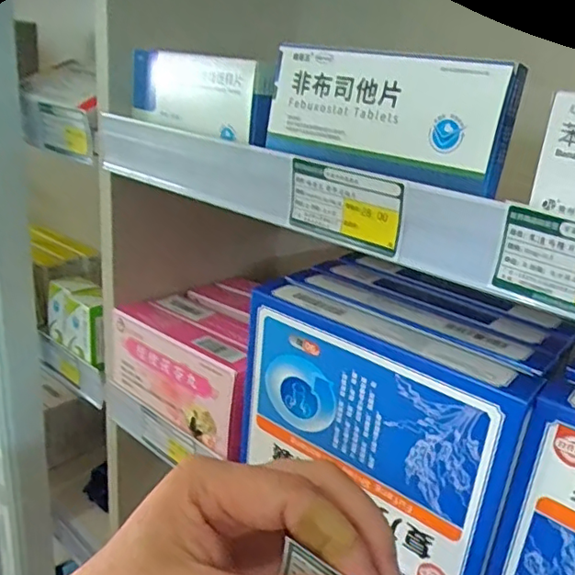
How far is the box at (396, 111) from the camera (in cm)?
31.5
